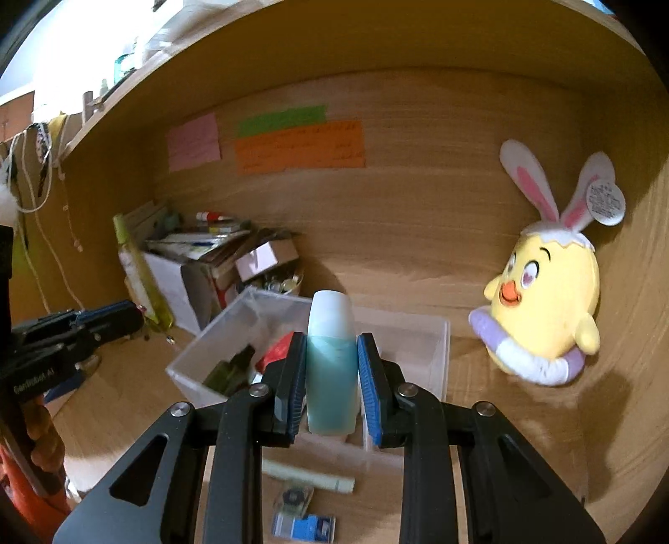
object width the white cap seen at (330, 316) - 0.8 inches.
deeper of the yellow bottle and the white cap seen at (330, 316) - The yellow bottle.
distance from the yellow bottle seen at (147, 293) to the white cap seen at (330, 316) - 14.9 inches.
